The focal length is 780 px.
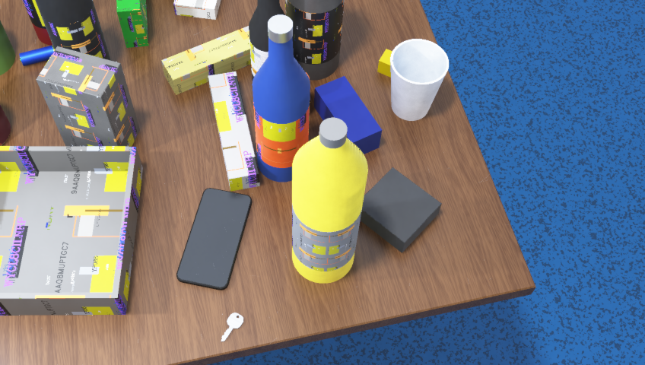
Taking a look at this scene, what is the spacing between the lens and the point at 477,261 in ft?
3.627

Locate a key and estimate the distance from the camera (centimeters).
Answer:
[233,324], 104.2 centimeters

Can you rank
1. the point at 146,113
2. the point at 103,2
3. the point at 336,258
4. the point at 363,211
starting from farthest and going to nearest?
the point at 103,2 → the point at 146,113 → the point at 363,211 → the point at 336,258

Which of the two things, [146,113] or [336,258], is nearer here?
[336,258]

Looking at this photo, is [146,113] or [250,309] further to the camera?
[146,113]

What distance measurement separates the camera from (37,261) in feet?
3.538

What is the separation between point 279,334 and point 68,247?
32.3 centimetres

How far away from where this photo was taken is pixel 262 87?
3.267 feet

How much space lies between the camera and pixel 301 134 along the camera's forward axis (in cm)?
107.7

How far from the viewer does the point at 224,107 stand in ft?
3.884

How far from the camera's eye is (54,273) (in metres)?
1.071

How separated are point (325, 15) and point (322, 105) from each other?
5.40 inches

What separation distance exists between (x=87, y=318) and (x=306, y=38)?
0.512 metres

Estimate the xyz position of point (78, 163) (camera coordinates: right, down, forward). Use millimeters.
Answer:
(-356, -27, 1138)

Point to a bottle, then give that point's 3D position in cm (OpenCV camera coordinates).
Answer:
[327, 203], at (0.6, 2.4, 88.7)

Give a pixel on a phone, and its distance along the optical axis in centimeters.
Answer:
(214,239), 110.0 centimeters

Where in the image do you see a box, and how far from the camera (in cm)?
(208, 61), 122.5 cm

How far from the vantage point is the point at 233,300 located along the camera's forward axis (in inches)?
41.83

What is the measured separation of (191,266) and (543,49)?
1445 millimetres

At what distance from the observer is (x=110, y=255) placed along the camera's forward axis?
1087mm

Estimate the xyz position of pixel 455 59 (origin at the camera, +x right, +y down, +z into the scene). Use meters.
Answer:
(0.366, -0.339, 2.149)
